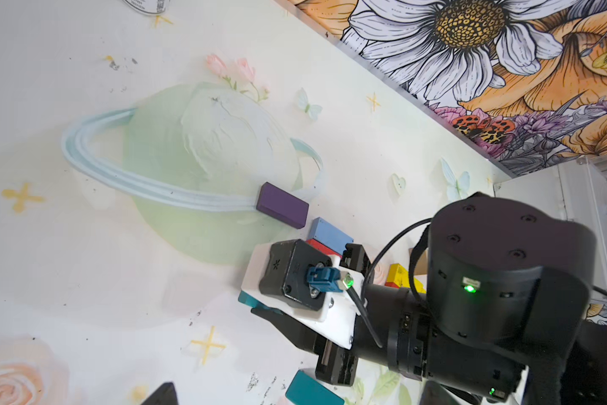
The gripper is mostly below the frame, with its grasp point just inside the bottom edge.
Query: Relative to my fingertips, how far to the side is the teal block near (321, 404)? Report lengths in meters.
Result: Right 0.019m.
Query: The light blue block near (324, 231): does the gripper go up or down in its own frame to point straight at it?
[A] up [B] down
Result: [B] down
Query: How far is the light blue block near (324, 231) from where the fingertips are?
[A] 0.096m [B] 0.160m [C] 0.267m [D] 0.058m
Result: [C] 0.267m
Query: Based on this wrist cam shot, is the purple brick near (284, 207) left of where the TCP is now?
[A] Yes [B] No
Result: [A] Yes
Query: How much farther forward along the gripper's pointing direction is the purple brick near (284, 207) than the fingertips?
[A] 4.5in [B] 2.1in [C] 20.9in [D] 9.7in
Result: [D] 9.7in
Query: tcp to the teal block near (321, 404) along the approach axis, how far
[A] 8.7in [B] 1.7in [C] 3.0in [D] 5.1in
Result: [D] 5.1in
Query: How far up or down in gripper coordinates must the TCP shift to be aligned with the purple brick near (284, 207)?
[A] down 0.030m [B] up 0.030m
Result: [A] down 0.030m
